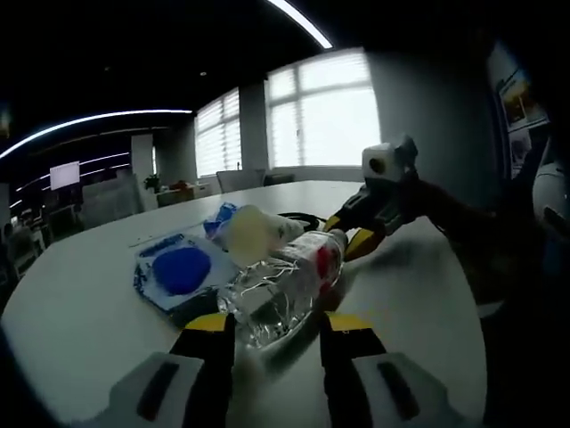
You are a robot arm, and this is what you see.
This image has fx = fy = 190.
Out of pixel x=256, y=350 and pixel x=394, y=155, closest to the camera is pixel x=256, y=350.
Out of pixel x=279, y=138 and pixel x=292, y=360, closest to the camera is pixel x=292, y=360.
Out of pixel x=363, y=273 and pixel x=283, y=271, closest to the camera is pixel x=283, y=271.
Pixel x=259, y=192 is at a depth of 109 centimeters.
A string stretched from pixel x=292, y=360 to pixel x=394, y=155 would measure 26 centimeters.
